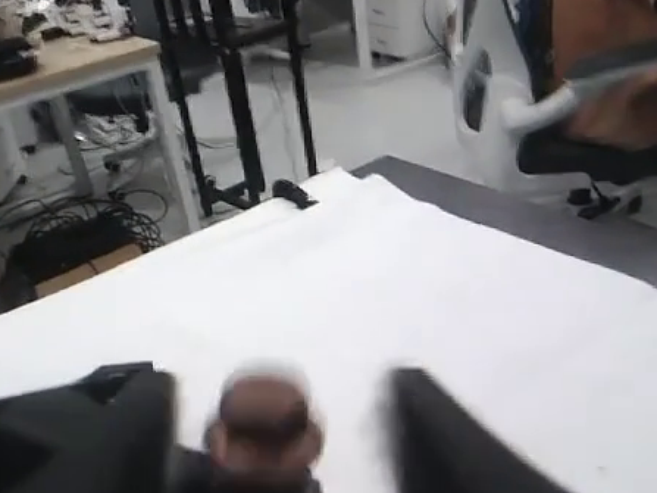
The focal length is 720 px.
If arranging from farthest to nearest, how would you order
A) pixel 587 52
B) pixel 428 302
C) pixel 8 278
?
pixel 8 278 → pixel 587 52 → pixel 428 302

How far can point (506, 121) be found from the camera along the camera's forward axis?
148.5cm

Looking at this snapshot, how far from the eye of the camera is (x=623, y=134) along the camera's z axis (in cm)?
146.6

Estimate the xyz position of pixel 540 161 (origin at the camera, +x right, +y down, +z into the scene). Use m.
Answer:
(0.444, -0.180, 1.549)

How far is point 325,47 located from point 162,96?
2.59 metres

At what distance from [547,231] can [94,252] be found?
1.68 meters

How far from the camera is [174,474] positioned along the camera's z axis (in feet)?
0.47

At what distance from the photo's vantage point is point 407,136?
282.8 centimetres

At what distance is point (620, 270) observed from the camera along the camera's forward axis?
595mm

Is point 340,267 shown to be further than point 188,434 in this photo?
Yes

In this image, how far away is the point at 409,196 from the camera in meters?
0.77

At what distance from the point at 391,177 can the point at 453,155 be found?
5.984 ft

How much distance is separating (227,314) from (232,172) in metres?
2.12

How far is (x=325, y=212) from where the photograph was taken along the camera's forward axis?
760 millimetres

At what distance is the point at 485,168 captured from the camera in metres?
1.61

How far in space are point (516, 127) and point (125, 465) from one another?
1462 millimetres

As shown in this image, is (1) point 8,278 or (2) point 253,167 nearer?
(1) point 8,278

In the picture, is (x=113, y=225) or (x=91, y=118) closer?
(x=113, y=225)

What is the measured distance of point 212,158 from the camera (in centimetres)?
286.2

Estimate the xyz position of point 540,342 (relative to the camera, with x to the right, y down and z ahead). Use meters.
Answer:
(0.150, 0.068, 0.528)

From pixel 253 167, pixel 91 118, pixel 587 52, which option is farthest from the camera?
pixel 91 118

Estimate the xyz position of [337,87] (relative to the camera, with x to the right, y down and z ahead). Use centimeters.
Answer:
(4.3, -78.7, 355.3)

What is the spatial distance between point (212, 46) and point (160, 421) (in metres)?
2.17
